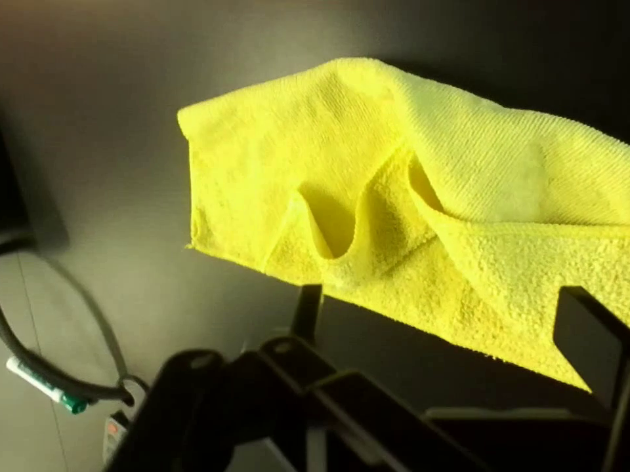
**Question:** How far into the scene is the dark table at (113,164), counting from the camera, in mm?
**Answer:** That's 402 mm.

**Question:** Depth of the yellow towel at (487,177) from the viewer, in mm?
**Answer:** Depth: 200 mm.

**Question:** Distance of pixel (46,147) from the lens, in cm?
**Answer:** About 44.7 cm.

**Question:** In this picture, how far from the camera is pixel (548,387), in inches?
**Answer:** Depth: 9.6 in.

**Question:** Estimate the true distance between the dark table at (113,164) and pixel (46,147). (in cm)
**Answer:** Looks like 9.1 cm.

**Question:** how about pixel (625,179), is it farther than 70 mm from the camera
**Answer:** Yep

